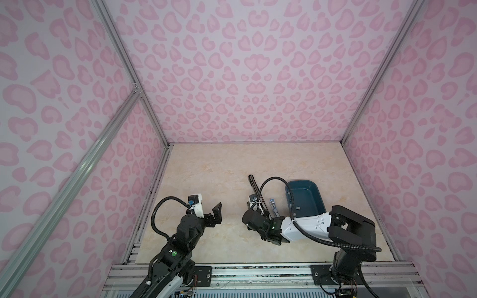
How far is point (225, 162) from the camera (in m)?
1.136
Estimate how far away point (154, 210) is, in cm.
55.0
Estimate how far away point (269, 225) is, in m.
0.673
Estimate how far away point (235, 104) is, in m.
1.060
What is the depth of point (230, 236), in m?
0.857
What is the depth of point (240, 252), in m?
0.812
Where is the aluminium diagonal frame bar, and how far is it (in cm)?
(123, 111), 81.5 cm
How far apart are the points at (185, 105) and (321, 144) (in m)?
0.883
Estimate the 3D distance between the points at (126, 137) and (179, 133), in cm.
36.0
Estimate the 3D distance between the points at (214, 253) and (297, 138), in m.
0.860
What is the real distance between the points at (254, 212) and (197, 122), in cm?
71.7
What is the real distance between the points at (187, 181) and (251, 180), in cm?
35.8
